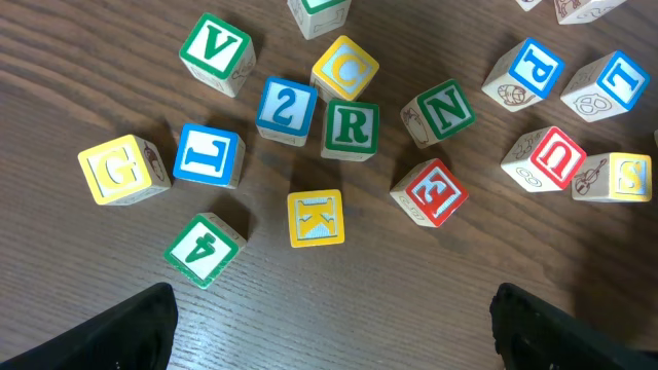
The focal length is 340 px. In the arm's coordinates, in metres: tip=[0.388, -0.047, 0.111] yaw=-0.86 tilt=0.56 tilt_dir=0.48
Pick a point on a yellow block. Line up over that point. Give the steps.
Yellow block: pixel (314, 206)
Spot straight below the gripper: (303, 255)
Error right in the picture ≈ 0.004 m
Error up in the picture ≈ 0.031 m
Picture right, in the arm's axes = (cos(yaw), sin(yaw)) = (cos(-0.86), sin(-0.86)) = (0.652, -0.758)
Picture up, in the arm's axes = (-sin(yaw), cos(yaw)) = (0.758, 0.652)
Move = error right * picture right + error up * picture up = 0.004 * (0.652, -0.758) + 0.031 * (0.758, 0.652) = (0.026, 0.017) m
New position = tip + move = (0.388, -0.047) + (0.026, 0.017) = (0.414, -0.030) m
Distance to move = sqrt(0.026^2 + 0.017^2) = 0.031 m
Already lined up (within 0.02 m)? 0.031 >= 0.02, so no
